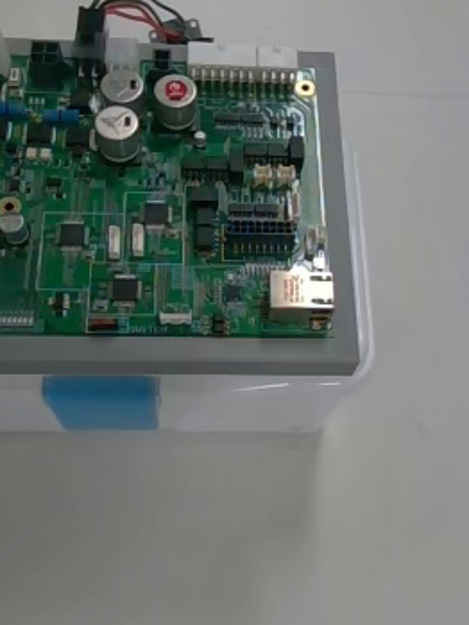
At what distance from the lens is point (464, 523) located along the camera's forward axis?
0.383 meters

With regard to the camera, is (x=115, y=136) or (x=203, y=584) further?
(x=203, y=584)

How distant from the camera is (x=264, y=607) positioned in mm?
361

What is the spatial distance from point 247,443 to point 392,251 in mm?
162

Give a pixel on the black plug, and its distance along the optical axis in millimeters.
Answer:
(95, 49), 326 millimeters

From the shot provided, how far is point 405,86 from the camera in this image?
20.92 inches

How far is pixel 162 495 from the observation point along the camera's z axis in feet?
1.274

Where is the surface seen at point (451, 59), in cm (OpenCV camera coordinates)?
(16.5, -18.9, 54.6)

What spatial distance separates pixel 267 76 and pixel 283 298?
4.62 inches

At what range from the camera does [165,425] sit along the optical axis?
0.395m

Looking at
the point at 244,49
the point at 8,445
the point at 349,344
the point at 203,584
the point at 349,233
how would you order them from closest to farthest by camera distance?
the point at 349,344 → the point at 349,233 → the point at 244,49 → the point at 203,584 → the point at 8,445

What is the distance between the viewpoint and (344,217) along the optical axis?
300mm

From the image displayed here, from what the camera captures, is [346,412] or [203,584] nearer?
[203,584]

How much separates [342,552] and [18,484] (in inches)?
7.25

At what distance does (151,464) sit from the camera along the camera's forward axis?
1.299 ft

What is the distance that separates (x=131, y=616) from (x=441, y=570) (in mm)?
171

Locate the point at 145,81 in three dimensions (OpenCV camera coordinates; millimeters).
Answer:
(-39, -101, 328)

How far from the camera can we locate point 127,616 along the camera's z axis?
0.358 meters
